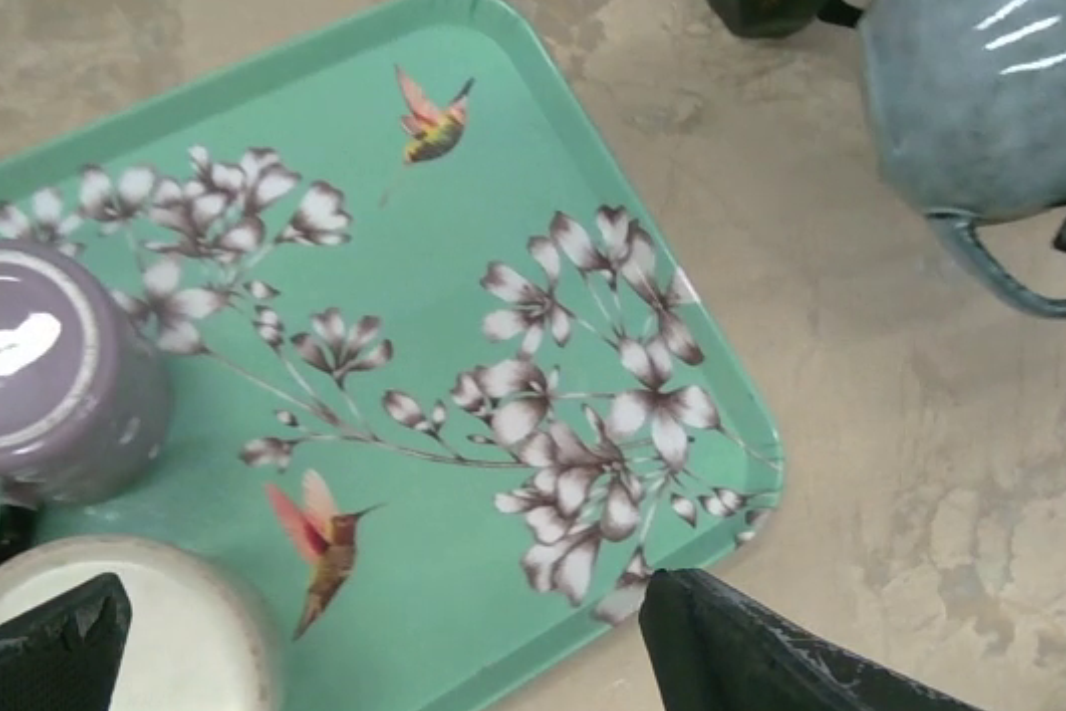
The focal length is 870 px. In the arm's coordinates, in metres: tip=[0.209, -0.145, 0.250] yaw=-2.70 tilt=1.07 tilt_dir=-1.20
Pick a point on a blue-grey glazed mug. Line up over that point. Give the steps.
Blue-grey glazed mug: at (1042, 55)
Going straight down, the gripper lands at: (358, 626)
Gap right in the picture ~ 0.180 m
Gap up in the picture ~ 0.153 m
Picture right, in the arm's axes = (cos(yaw), sin(yaw)) = (cos(-2.70), sin(-2.70)) = (-0.904, -0.427)
Picture up, in the arm's axes = (-sin(yaw), cos(yaw)) = (0.427, -0.904)
Move = gap right * picture right + gap up * picture up = 0.180 * (-0.904, -0.427) + 0.153 * (0.427, -0.904) = (-0.097, -0.215) m
New position = tip + move = (0.209, -0.145) + (-0.097, -0.215) = (0.112, -0.360) m
Length of the move = sqrt((-0.097)**2 + (-0.215)**2) = 0.236 m
Already lined up (within 0.02 m)? 0.236 >= 0.02, so no
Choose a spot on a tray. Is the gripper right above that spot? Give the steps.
Tray: at (340, 266)
Going straight down, the gripper lands at: (358, 626)
Gap right in the picture ~ -0.014 m
Gap up in the picture ~ 0.163 m
Picture right, in the arm's axes = (cos(yaw), sin(yaw)) = (cos(-2.70), sin(-2.70)) = (-0.904, -0.427)
Picture up, in the arm's axes = (-sin(yaw), cos(yaw)) = (0.427, -0.904)
Move = gap right * picture right + gap up * picture up = -0.014 * (-0.904, -0.427) + 0.163 * (0.427, -0.904) = (0.082, -0.141) m
New position = tip + move = (0.209, -0.145) + (0.082, -0.141) = (0.291, -0.286) m
Length of the move = sqrt(0.082**2 + (-0.141)**2) = 0.163 m
Lined up (within 0.02 m)? 0.163 >= 0.02, so no
